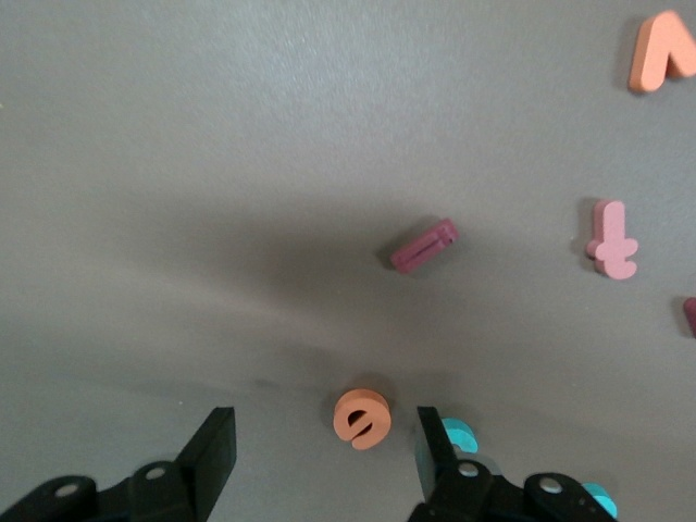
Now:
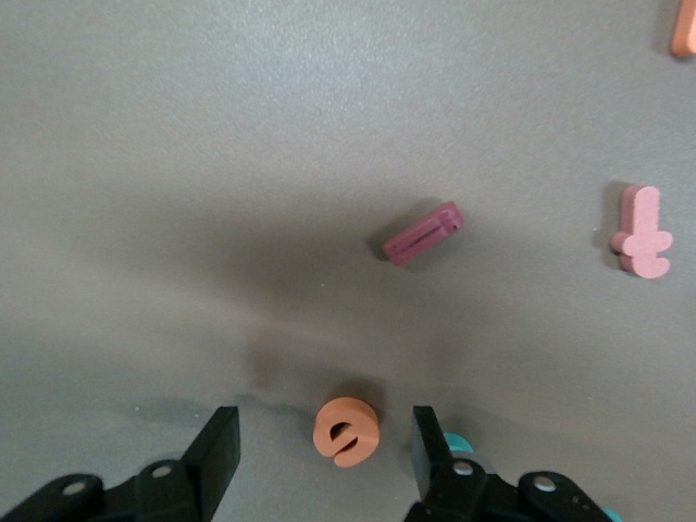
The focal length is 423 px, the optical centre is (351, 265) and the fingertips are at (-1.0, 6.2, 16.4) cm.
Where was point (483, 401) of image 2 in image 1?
[483, 391]
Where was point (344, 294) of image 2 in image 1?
[356, 298]
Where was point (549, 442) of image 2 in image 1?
[543, 424]
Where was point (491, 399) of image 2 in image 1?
[489, 388]
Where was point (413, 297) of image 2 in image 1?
[418, 301]
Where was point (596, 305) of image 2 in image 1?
[576, 303]
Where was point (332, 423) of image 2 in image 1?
[349, 411]
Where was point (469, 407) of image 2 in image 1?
[470, 396]
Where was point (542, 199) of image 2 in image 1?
[525, 213]
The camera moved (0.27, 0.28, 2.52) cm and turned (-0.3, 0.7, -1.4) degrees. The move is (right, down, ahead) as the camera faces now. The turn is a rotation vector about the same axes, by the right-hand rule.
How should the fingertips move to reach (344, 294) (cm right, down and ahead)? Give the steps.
Match in image 1: (356, 298)
Lens distortion: small
Without the rotation = (356, 298) rotated by (0.3, -0.7, 1.4) degrees = (350, 296)
Parallax in x = 350 - 344 = 6 px, too small to triangulate
Depth ≈ 15.2 cm
Right of the camera = (x - centre x) × depth / focal length = (344 - 351) × 15.2 / 423 = -0.3 cm
Down from the camera = (y - centre y) × depth / focal length = (294 - 265) × 15.2 / 423 = 1.0 cm
Offset = (right, down, depth) - fingertips = (-0.3, 1.0, 15.2) - (-1.0, 6.2, 16.4) = (0.7, -5.2, -1.2) cm
Is that point where the fingertips would close? no
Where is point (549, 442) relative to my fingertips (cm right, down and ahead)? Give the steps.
Match in image 1: (543, 424)
Lens distortion: small
Without the rotation = (543, 424) rotated by (0.3, -0.7, 1.4) degrees = (533, 425)
Parallax in y = 425 - 442 = -17 px
Pixels from centre = 425 - 265 = 160 px
Depth = (focal length × move down - pixels from centre × move ahead) / parallax = (423 × 0.28 - 160 × 2.52) / (-17) = (118.44 - 403.2) / (-17) = -284.76 / (-17) = 16.8 cm
Right of the camera ≈ 8.0 cm
Down from the camera ≈ 7.1 cm
Offset = (right, down, depth) - fingertips = (8.0, 7.1, 16.8) - (-1.0, 6.2, 16.4) = (9.0, 0.9, 0.4) cm
Is that point where the fingertips would close? no
